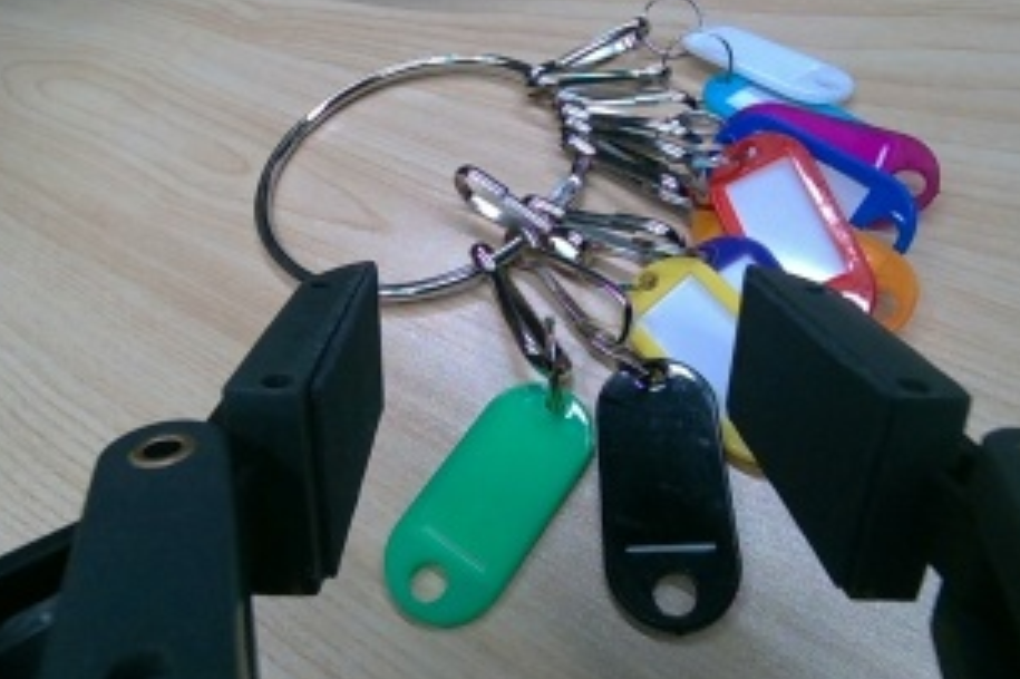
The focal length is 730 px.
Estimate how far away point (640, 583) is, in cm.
11.4
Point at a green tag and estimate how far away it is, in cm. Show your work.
Position in the image: (469, 526)
Edge pixels: (438, 470), (537, 538)
Span in the image = √((537 - 438)² + (538 - 470)²) = 120 px
Physical span ≈ 2.1 cm
Depth = focal length × physical span / span in the image = 730 × 2.1 / 120 = 12.8 cm
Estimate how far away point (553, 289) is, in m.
0.15
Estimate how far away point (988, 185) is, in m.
0.16
